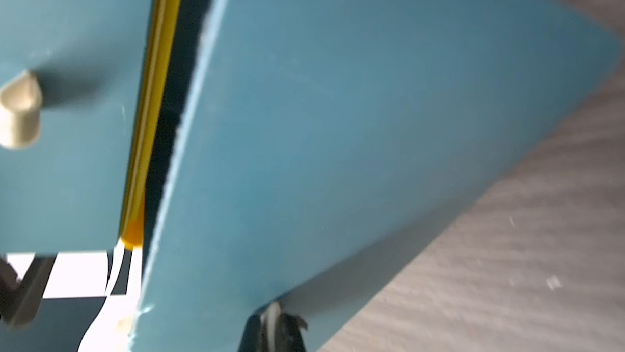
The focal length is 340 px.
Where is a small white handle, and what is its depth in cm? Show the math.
Pixel: (20, 95)
Opposite edges: (18, 149), (19, 75)
Span in the image = √((19 − 18)² + (149 − 75)²) = 74 px
Actual span ≈ 2.2 cm
Depth = focal length × actual span ÷ span in the image = 340 × 2.2 ÷ 74 = 10.1 cm
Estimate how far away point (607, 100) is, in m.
0.123
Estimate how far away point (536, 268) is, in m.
0.138
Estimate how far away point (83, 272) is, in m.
0.534
